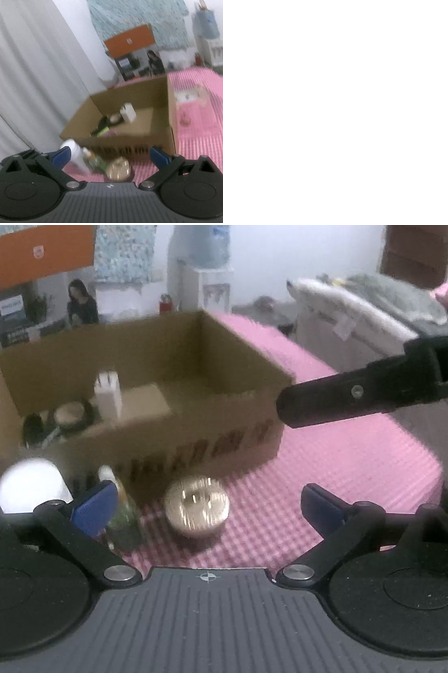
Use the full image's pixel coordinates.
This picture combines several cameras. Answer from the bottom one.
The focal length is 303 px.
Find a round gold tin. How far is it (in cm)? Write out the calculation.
Position in the image: (197, 506)
Edges: (165, 514), (229, 500)
Span in the image = sqrt((229 - 165)^2 + (514 - 500)^2) = 66 px
True span: about 5.7 cm
Distance from the camera = focal length * true span / span in the image = 303 * 5.7 / 66 = 26.2 cm
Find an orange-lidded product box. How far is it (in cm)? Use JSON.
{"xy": [39, 254], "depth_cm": 84.2}
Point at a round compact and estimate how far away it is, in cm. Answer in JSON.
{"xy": [69, 413], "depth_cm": 38.3}
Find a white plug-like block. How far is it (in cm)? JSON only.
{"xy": [108, 391], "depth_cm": 36.8}
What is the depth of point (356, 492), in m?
0.319
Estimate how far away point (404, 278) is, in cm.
220.0
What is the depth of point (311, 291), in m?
0.771
